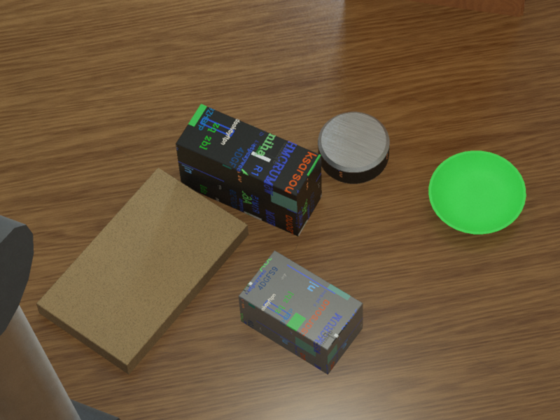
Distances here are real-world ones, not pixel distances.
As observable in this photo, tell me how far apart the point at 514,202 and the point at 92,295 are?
504 millimetres

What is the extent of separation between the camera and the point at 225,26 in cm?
249.2

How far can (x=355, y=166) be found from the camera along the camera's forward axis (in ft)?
7.688

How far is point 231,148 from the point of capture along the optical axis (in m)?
2.290

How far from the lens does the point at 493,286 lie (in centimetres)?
229.8

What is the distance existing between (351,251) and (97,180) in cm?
31.9

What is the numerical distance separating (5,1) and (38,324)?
463 millimetres

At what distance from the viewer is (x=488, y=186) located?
2360 mm

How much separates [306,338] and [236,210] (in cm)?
22.5

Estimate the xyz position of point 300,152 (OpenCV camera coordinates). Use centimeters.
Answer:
(2.4, -6.6, 228.4)

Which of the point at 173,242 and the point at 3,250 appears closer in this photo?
the point at 3,250

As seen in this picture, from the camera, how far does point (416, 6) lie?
8.199 ft

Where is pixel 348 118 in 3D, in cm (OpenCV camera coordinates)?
(8.1, -10.9, 237.7)

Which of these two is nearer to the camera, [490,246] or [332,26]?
[490,246]

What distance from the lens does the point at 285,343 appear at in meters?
2.251

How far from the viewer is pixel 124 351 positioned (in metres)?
2.241

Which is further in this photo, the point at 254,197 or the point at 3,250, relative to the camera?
the point at 254,197
